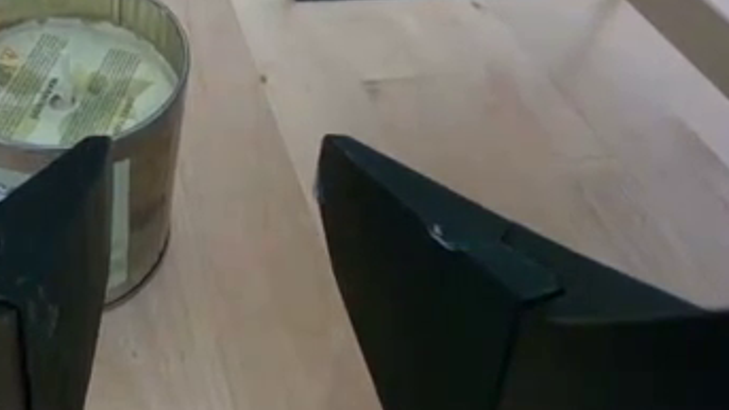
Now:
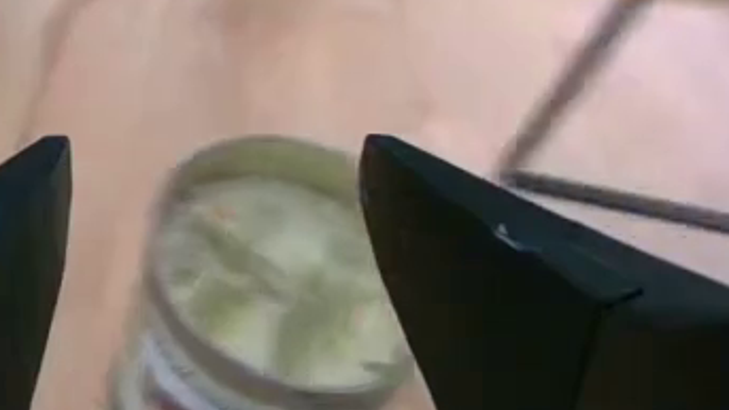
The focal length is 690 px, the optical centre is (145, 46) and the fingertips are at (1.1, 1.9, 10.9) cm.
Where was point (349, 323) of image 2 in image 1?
[129, 110]
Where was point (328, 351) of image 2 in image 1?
[109, 129]
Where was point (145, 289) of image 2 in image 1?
out of view
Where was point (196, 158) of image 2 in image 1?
out of view
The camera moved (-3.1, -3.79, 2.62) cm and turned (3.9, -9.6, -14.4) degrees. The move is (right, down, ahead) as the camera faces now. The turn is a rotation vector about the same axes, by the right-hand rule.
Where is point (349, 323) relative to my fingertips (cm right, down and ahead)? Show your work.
Same point in image 1: (129, 110)
Lens distortion: small
With the camera's turn undone = (129, 110) rotated by (-3.9, 9.6, 14.4) degrees = (223, 167)
Shift in y = 167 - 323 = -156 px
Pixels from centre = 167 - 46 = 121 px
Depth = (focal length * move down - pixels from centre * move ahead) / shift = (690 * (-3.79) - 121 * 2.62) / (-156) = (-2615.1 - 317.02) / (-156) = -2932.12 / (-156) = 18.8 cm
Right of the camera = (x - centre x) * depth / focal length = (349 - 145) * 18.8 / 690 = 5.6 cm
Down from the camera = (y - centre y) * depth / focal length = (323 - 46) * 18.8 / 690 = 7.5 cm
From the fingertips = (right, down, depth) - fingertips = (5.6, 7.5, 18.8) - (1.1, 1.9, 10.9) = (4.5, 5.6, 7.9) cm
Between the fingers? no
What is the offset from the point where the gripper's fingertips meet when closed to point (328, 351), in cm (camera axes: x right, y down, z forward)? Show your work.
Same point in image 1: (109, 129)
Lens distortion: small
With the camera's turn undone = (109, 129) rotated by (-3.9, 9.6, 14.4) degrees = (198, 180)
Shift in y = 180 - 351 = -171 px
Pixels from centre = 180 - 46 = 134 px
Depth = (focal length * move down - pixels from centre * move ahead) / shift = (690 * (-3.79) - 134 * 2.62) / (-171) = (-2615.1 - 351.08) / (-171) = -2966.18 / (-171) = 17.3 cm
Right of the camera = (x - centre x) * depth / focal length = (328 - 145) * 17.3 / 690 = 4.6 cm
Down from the camera = (y - centre y) * depth / focal length = (351 - 46) * 17.3 / 690 = 7.6 cm
From the fingertips = (right, down, depth) - fingertips = (4.6, 7.6, 17.3) - (1.1, 1.9, 10.9) = (3.5, 5.7, 6.4) cm
Between the fingers? no
